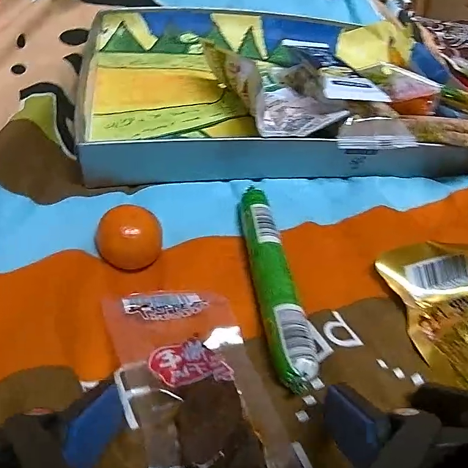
> What's the green sausage's width? I need it in millimeters. Use a full sentence.
To fit around the green sausage, the fingers should spread 19 millimeters.
> Any idea how far the snack-filled tray at (219, 161) is from the green sausage at (271, 284)? I need it in millimeters. Use a full sentence.
The distance from the snack-filled tray to the green sausage is 109 millimeters.
> How far off is the green sausage from whoever took this picture? I need it in millimeters. Use a full sentence.
From the lens, the green sausage is about 202 millimeters away.
